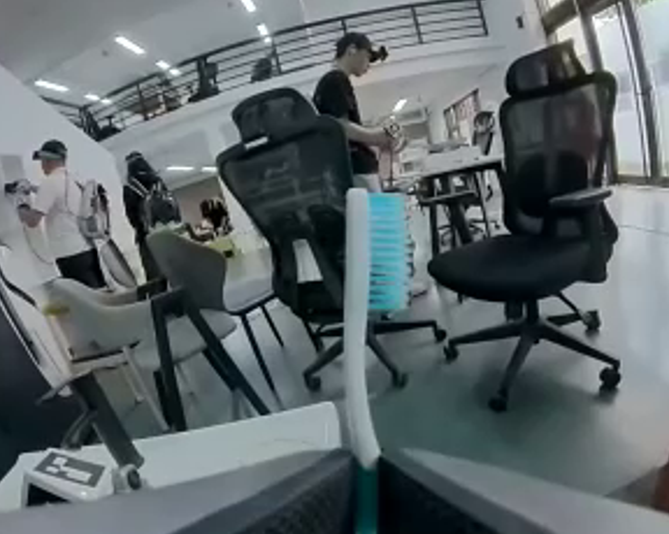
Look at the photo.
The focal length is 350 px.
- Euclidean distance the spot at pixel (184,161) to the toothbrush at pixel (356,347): 6.8 metres
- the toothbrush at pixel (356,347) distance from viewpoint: 0.1 metres
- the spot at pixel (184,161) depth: 6.0 metres
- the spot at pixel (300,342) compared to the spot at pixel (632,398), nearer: the spot at pixel (632,398)
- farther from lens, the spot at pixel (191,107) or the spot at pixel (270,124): the spot at pixel (191,107)
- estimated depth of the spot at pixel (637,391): 0.8 metres
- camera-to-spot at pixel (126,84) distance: 5.6 metres
